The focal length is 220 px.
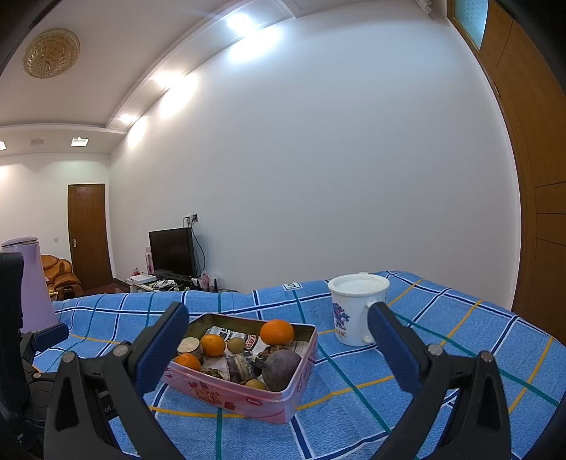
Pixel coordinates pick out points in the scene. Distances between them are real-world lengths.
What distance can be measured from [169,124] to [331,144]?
1982 mm

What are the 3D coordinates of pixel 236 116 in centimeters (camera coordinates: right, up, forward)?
(-32.8, 103.3, 154.4)

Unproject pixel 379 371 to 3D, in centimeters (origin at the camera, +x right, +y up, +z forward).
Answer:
(12.8, -16.0, 21.3)

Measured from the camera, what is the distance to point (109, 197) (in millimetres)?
3434

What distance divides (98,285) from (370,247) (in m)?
4.724

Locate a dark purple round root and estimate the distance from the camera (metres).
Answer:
(281, 368), 0.203 metres

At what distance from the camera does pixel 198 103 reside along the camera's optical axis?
1.776 metres

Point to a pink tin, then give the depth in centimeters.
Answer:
[247,400], 16.9 centimeters

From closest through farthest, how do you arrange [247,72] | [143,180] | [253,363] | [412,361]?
[412,361]
[253,363]
[247,72]
[143,180]

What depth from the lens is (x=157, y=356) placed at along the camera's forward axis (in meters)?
0.070

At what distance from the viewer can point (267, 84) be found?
4.462 feet

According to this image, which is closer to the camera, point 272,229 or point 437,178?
point 437,178

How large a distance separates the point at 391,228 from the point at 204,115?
1.865 m

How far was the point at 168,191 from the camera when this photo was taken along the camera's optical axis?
211.2 cm

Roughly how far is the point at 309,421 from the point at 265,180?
1.451 metres

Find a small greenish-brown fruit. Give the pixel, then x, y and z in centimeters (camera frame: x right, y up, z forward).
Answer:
(236, 345), at (-6.0, -15.5, 29.6)

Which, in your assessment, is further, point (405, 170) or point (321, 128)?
point (321, 128)

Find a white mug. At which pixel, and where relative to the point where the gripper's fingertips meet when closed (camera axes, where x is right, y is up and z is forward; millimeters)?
(353, 311), offset (109, -62, 154)

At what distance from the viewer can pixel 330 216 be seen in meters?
1.261

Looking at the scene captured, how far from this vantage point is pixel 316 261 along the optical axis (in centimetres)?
134.2

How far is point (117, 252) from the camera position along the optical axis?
3.321 meters
